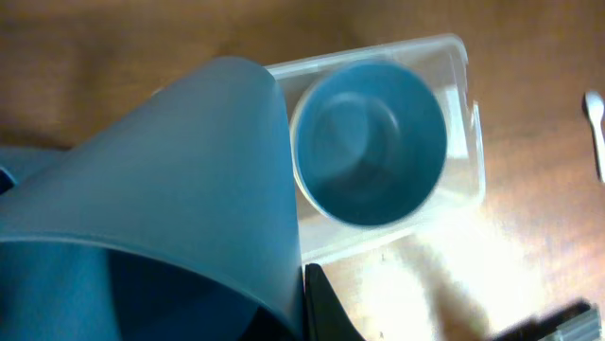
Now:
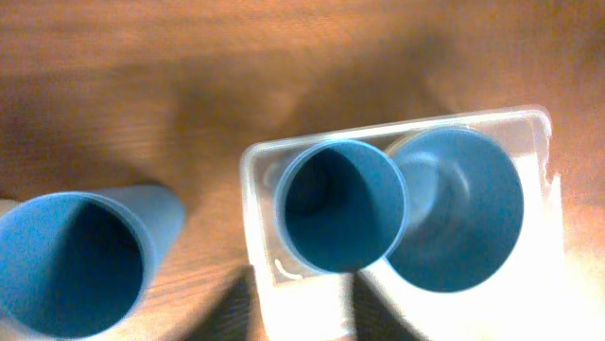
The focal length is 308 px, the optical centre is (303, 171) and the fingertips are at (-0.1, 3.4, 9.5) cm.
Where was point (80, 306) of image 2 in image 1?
out of view
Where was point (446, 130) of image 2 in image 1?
[363, 62]
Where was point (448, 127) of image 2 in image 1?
[365, 60]
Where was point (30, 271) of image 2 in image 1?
out of view
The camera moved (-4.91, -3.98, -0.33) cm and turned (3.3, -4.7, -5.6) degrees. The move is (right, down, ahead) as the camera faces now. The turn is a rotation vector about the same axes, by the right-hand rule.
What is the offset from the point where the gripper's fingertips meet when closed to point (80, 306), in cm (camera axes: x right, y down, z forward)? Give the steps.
In image 1: out of view, so can't triangulate
Depth by eye ≈ 21.0 cm
Right of the camera ≈ -15.4 cm
Down from the camera ≈ 9.4 cm
Offset = (right, down, depth) - fingertips = (-15.4, 9.4, 21.0) - (-0.1, 3.4, 9.5) = (-15.3, 6.0, 11.5) cm
Between the fingers? no
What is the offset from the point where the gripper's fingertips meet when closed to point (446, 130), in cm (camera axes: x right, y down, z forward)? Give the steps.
In image 1: (363, 62)
Lens distortion: small
Without the rotation = (363, 62) rotated by (-3.3, 4.7, 5.6) degrees = (398, 87)
Parallax in x = 398 - 446 = -48 px
Pixels from centre = 398 - 303 = 95 px
Depth = (focal length × move right - pixels from centre × move ahead) / parallax = (308 × (-4.91) - 95 × (-0.33)) / (-48) = (-1512.28 - (-31.35)) / (-48) = -1480.93 / (-48) = 30.9 cm
Right of the camera = (x - centre x) × depth / focal length = (446 - 303) × 30.9 / 308 = 14.3 cm
Down from the camera = (y - centre y) × depth / focal length = (130 - 171) × 30.9 / 308 = -4.1 cm
Offset = (right, down, depth) - fingertips = (14.3, -4.1, 30.9) - (-0.1, 3.4, 9.5) = (14.4, -7.5, 21.4) cm
Between the fingers? no
